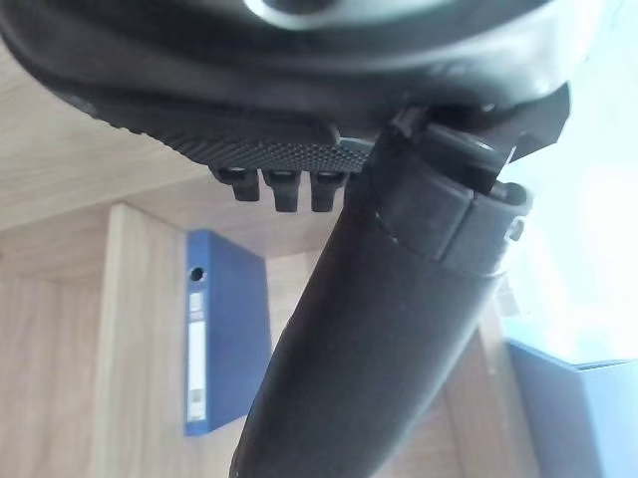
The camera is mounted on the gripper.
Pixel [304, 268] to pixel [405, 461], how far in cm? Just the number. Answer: 42.4
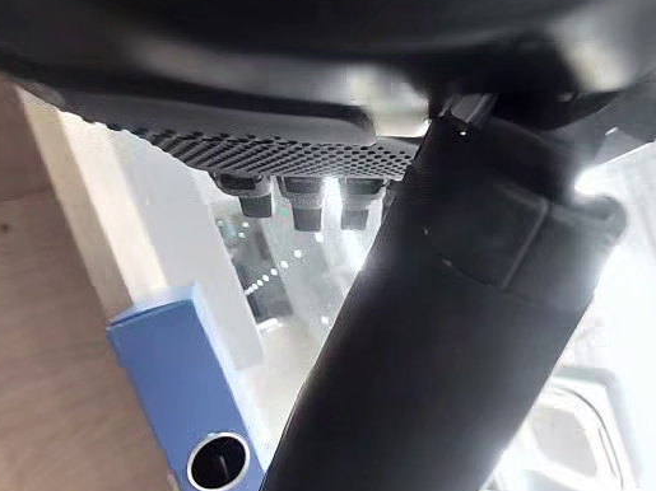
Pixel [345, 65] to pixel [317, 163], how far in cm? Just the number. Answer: 4.8
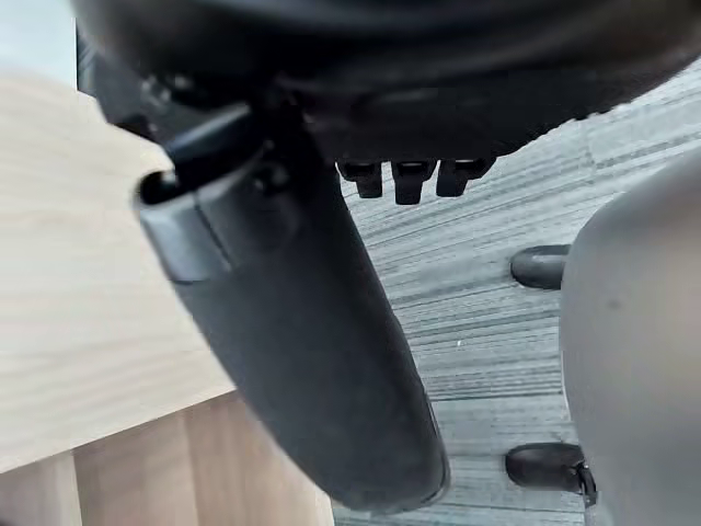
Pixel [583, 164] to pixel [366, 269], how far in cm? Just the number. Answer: 61.6
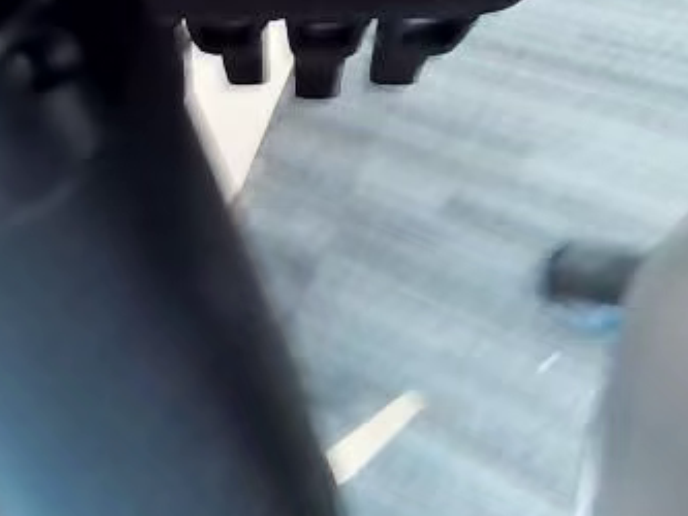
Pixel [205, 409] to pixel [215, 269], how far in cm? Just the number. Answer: 1.4
